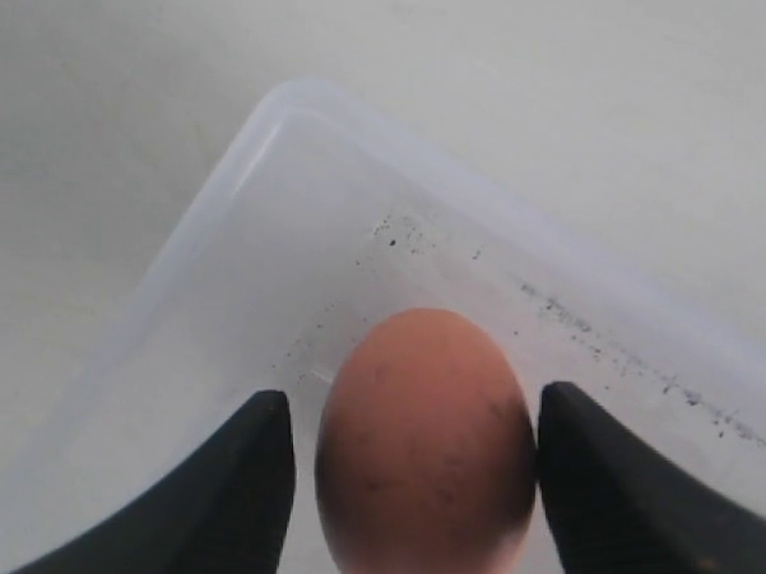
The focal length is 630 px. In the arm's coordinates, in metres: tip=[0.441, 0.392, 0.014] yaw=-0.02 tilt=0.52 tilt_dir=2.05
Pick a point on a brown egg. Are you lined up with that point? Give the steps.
Brown egg: pixel (426, 473)
Going straight down, the gripper lands at: (414, 435)
Gap right in the image ~ 0.005 m
Gap up in the image ~ -0.003 m
Image right, in the arm's axes = (cos(yaw), sin(yaw)) = (cos(-0.02), sin(-0.02)) = (1.000, -0.020)
Image up, in the arm's axes = (-sin(yaw), cos(yaw)) = (0.020, 1.000)
Move = gap right * image right + gap up * image up = 0.005 * (1.000, -0.020) + (-0.003) * (0.020, 1.000) = (0.005, -0.003) m
Goal = tip + move = (0.441, 0.392) + (0.005, -0.003) = (0.446, 0.389) m
Distance to move = sqrt(0.005**2 + (-0.003)**2) = 0.006 m
Lined up (within 0.02 m)? 0.006 < 0.02, so yes
